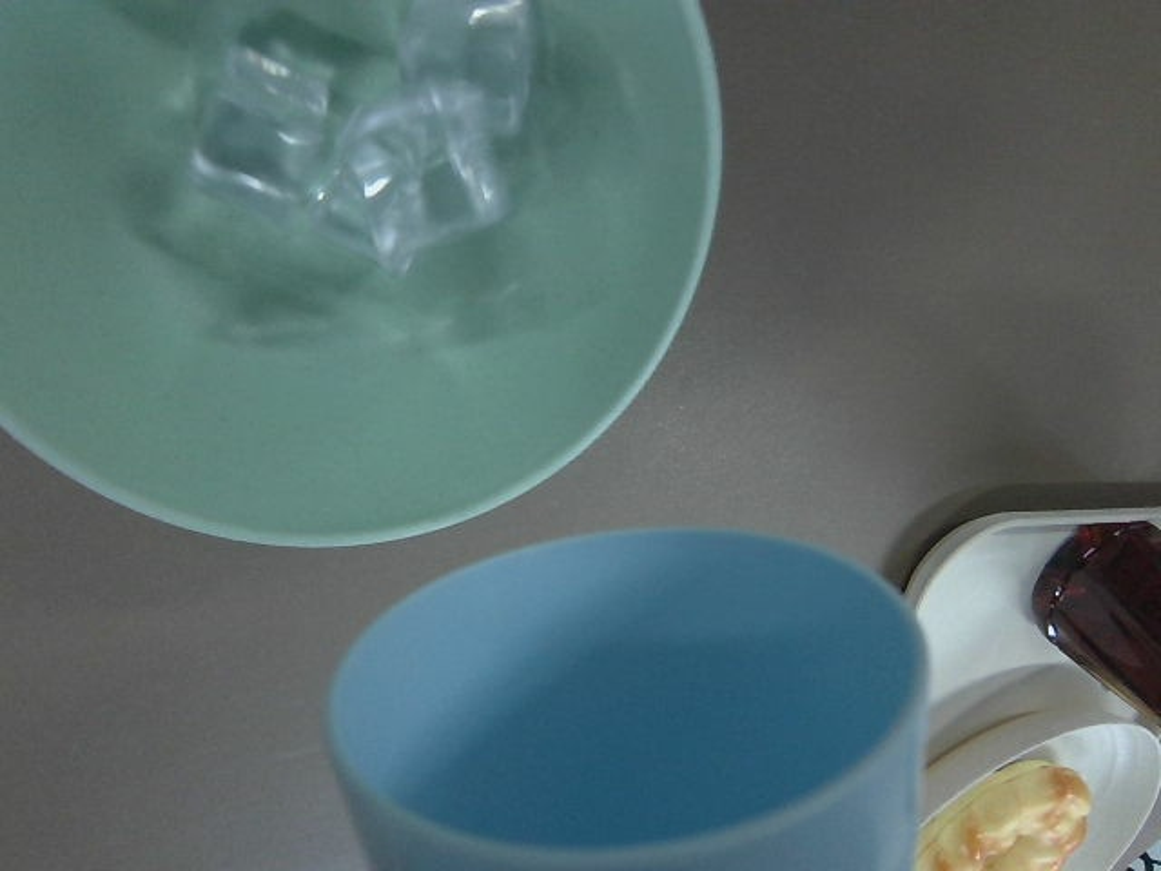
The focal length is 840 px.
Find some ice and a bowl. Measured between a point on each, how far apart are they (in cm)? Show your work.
Ice: at (454, 40), depth ≈ 19.5 cm
Bowl: at (227, 372), depth ≈ 20.3 cm
Difference across the image ≈ 9.4 cm
Depth difference = 20.3 - 19.5 = 0.8 cm
Total distance = sqrt(difference across the image^2 + depth difference^2) = sqrt(9.4^2 + 0.8^2) = 9.4 cm
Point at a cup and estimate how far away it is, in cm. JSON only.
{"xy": [497, 715], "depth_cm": 16.4}
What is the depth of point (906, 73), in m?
0.24
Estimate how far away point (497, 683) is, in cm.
16.8
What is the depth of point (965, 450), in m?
0.32
